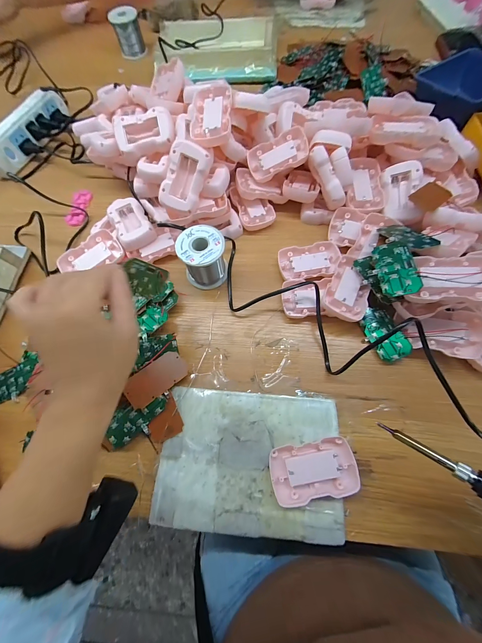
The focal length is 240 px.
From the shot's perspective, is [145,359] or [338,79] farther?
[338,79]

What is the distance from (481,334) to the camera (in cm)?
27.4

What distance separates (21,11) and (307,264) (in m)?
0.90

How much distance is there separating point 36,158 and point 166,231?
33.3cm

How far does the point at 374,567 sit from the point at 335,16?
106.2cm

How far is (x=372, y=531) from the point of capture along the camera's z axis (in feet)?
0.83

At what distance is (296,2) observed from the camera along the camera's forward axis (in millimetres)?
622

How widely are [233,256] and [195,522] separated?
0.34 m

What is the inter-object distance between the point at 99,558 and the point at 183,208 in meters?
0.38

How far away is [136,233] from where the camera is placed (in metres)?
0.36

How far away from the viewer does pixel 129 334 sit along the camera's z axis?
0.645 feet

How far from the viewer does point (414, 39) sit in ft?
1.82

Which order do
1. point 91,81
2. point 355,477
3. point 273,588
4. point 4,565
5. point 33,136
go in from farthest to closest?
point 91,81 > point 33,136 > point 273,588 > point 355,477 > point 4,565

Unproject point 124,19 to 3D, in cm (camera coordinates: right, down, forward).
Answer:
(-25.6, -66.1, 53.6)

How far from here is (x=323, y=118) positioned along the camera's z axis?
1.227 feet

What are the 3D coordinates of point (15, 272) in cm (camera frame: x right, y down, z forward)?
(-33.1, -7.2, 36.0)

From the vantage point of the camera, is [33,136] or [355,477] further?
[33,136]

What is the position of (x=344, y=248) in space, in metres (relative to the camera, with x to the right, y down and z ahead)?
(0.154, -0.109, 0.363)

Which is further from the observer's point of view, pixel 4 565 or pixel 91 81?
pixel 91 81

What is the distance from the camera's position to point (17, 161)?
452 mm

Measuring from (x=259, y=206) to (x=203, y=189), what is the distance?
0.09 meters

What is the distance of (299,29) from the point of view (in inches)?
22.52

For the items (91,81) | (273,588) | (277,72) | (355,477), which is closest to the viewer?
(355,477)
